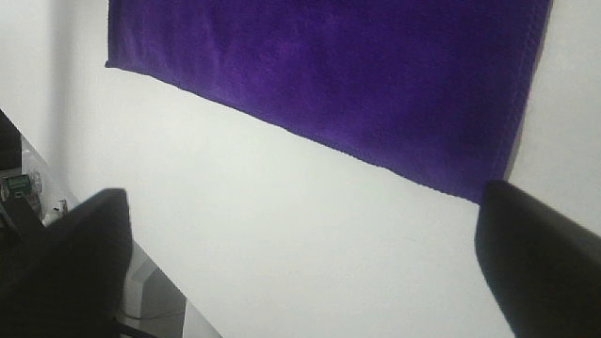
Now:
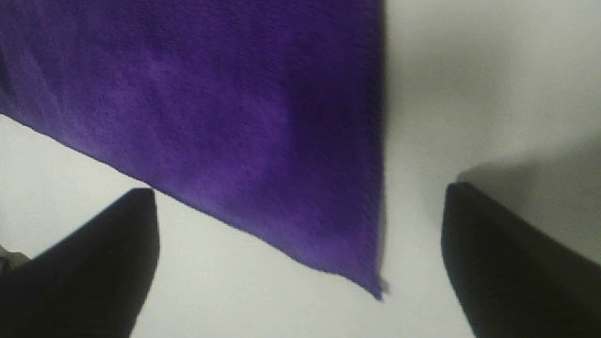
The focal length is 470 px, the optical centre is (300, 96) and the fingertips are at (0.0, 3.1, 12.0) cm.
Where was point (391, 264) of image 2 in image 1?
[517, 177]
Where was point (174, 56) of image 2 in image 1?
[353, 11]
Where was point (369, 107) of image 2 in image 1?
[530, 41]
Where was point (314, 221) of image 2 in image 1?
[452, 142]
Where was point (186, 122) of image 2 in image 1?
[343, 68]
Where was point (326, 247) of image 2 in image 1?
[457, 165]
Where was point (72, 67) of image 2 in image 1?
[248, 23]
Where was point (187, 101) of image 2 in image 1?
[351, 50]
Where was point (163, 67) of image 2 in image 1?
[338, 21]
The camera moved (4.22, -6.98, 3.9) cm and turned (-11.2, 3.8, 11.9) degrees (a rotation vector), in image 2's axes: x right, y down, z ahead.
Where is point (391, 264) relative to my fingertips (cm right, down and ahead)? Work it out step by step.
Same point in image 1: (517, 177)
Lens distortion: small
With the camera's turn undone = (517, 177) rotated by (11.2, -3.8, -11.9) degrees = (482, 42)
Parallax in y = 42 − 264 = -222 px
Pixels from centre = 42 − 96 = -54 px
Depth = (focal length × move down − pixels from centre × move ahead) / parallax = (470 × (-6.98) − (-54) × 3.9) / (-222) = (-3280.6 − (-210.6)) / (-222) = -3070 / (-222) = 13.8 cm
Right of the camera = (x − centre x) × depth / focal length = (391 − 300) × 13.8 / 470 = 2.7 cm
Down from the camera = (y − centre y) × depth / focal length = (264 − 96) × 13.8 / 470 = 4.9 cm
Offset = (right, down, depth) − fingertips = (2.7, 4.9, 13.8) − (0.0, 3.1, 12.0) = (2.7, 1.8, 1.8) cm
Would the fingertips close on that exact spot? no
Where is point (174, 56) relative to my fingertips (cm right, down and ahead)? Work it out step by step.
Same point in image 1: (353, 11)
Lens distortion: small
With the camera's turn undone = (353, 11) rotated by (11.2, -3.8, -11.9) degrees = (294, -94)
Parallax in y = -94 − 56 = -150 px
Pixels from centre = -94 − 96 = -190 px
Depth = (focal length × move down − pixels from centre × move ahead) / parallax = (470 × (-6.98) − (-190) × 3.9) / (-150) = (-3280.6 − (-741)) / (-150) = -2539.6 / (-150) = 16.9 cm
Right of the camera = (x − centre x) × depth / focal length = (174 − 300) × 16.9 / 470 = -4.5 cm
Down from the camera = (y − centre y) × depth / focal length = (56 − 96) × 16.9 / 470 = -1.4 cm
Offset = (right, down, depth) − fingertips = (-4.5, -1.4, 16.9) − (0.0, 3.1, 12.0) = (-4.5, -4.5, 4.9) cm
Would the fingertips close on that exact spot? no
